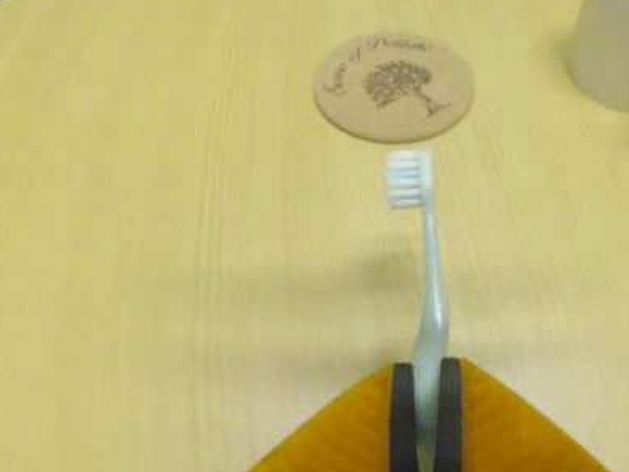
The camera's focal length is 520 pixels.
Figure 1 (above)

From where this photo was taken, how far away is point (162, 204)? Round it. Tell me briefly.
Estimated at 28 cm.
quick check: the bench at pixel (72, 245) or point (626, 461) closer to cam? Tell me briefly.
Point (626, 461), by the look of it.
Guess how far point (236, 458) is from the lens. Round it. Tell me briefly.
Looks like 21 cm.
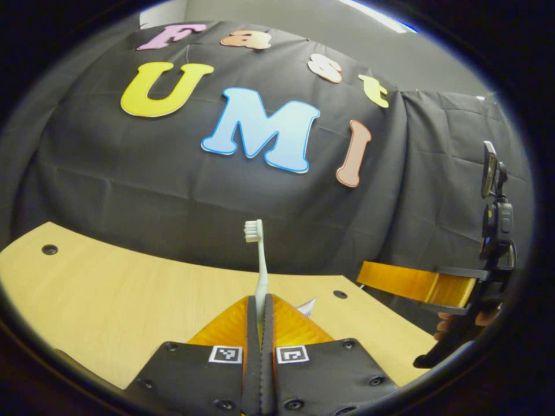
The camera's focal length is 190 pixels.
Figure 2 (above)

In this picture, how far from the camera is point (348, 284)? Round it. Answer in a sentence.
It's 65 cm away.
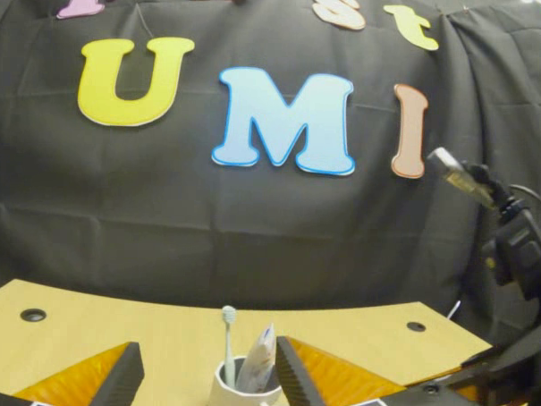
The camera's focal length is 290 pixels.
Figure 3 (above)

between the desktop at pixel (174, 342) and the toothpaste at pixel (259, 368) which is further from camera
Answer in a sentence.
The desktop is the farther one.
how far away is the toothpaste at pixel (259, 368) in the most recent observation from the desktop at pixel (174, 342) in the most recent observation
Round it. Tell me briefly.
Close to 28 cm.
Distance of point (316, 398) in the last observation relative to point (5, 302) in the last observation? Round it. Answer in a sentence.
I get 67 cm.
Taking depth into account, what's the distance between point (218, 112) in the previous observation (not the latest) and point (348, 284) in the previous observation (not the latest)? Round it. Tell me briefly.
Somewhere around 91 cm.
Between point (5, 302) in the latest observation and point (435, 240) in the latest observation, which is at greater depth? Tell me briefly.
Farther: point (435, 240) in the latest observation
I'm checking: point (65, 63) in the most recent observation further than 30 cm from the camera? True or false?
true
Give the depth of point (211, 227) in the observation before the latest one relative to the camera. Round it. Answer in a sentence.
Point (211, 227) in the observation before the latest one sits about 64 cm away.
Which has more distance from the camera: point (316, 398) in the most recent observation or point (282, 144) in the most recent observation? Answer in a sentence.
Point (282, 144) in the most recent observation is more distant.
